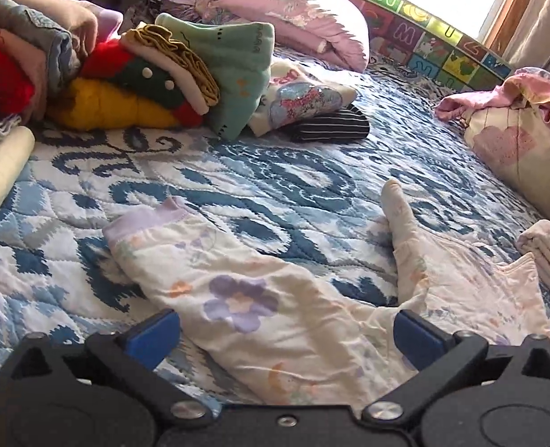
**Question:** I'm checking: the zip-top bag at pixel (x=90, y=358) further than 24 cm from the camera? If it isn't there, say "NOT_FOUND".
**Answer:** NOT_FOUND

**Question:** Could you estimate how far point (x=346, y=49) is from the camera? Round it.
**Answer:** 109 cm

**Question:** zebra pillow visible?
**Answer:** no

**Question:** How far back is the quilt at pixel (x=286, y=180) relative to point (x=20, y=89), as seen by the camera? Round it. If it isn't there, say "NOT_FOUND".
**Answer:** 16 cm

